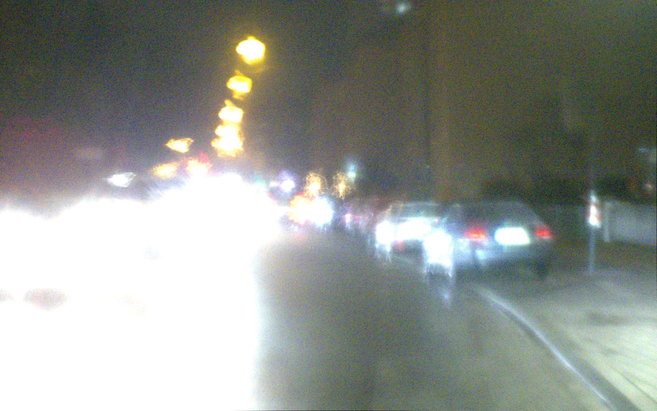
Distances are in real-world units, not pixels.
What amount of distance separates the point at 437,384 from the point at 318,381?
0.98 m

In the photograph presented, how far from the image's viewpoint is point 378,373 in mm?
10148

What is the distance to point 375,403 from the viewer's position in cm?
868

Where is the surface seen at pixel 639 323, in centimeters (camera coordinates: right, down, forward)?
(393, 152, 1473)

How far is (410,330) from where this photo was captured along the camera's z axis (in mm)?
14129

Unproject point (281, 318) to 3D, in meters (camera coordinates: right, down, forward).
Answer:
(-0.57, 1.47, 14.85)

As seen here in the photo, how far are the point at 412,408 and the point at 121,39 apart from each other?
43771mm

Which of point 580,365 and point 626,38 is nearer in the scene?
point 580,365

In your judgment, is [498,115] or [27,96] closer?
[27,96]

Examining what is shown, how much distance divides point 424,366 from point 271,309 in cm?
630

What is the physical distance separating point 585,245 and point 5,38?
35105 mm

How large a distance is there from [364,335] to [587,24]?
191 ft

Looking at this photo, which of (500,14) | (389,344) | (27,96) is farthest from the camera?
(500,14)

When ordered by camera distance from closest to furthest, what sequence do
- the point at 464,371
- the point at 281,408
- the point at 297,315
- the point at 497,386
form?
the point at 281,408 < the point at 497,386 < the point at 464,371 < the point at 297,315

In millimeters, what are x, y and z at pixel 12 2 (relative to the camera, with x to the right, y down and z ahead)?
(-12665, -7956, 47353)

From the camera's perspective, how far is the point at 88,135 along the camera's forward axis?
148ft

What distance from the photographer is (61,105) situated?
50160 mm

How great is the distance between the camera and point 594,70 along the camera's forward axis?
68.3 m

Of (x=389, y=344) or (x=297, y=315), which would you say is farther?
(x=297, y=315)

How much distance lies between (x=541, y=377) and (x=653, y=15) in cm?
6227

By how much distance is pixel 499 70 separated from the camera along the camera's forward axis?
68.1 metres

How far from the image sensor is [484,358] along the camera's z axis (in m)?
11.2

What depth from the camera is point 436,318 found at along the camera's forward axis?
15.6 metres
